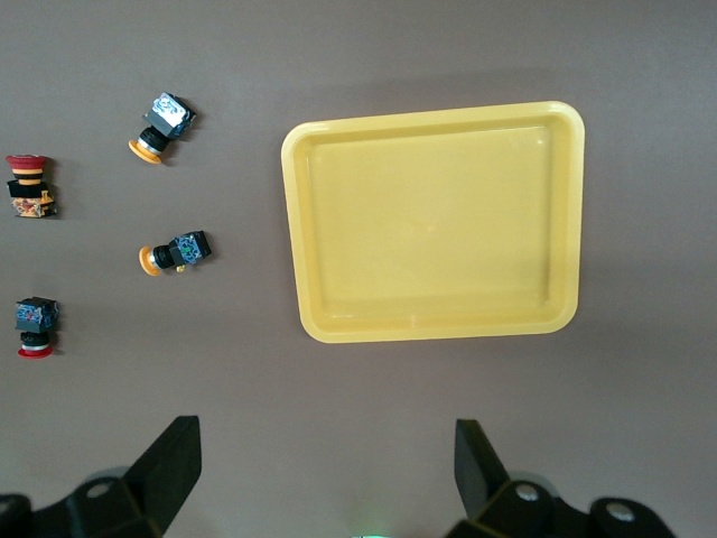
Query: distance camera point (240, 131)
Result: About 51.7 centimeters.
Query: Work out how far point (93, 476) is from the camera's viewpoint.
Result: About 65.9 centimeters.
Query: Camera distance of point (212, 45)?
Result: About 49.5 centimeters.
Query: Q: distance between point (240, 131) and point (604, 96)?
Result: About 41.7 centimeters.
